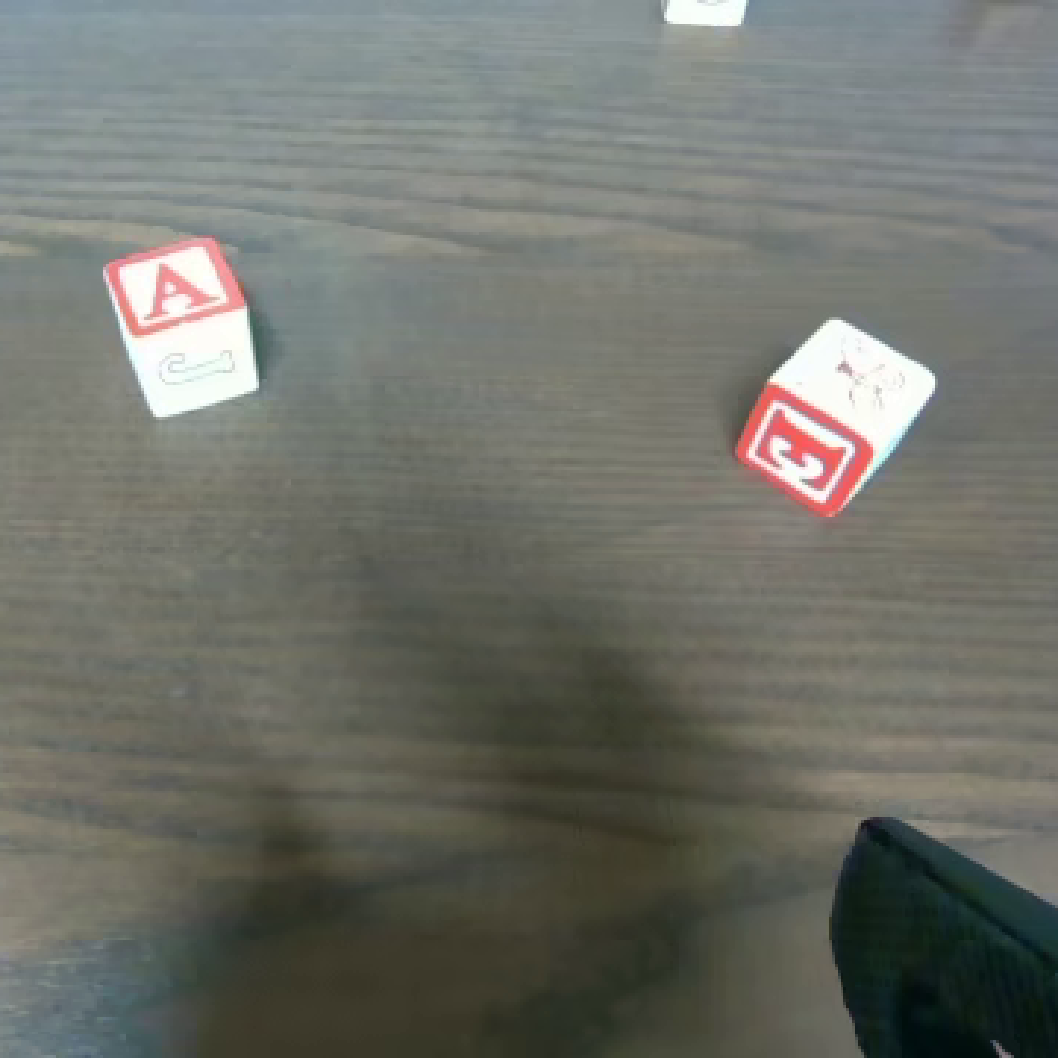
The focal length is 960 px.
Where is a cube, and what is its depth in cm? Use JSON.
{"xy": [844, 395], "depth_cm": 22.1}
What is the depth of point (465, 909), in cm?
18.6
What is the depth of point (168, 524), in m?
0.235
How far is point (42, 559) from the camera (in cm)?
22.9
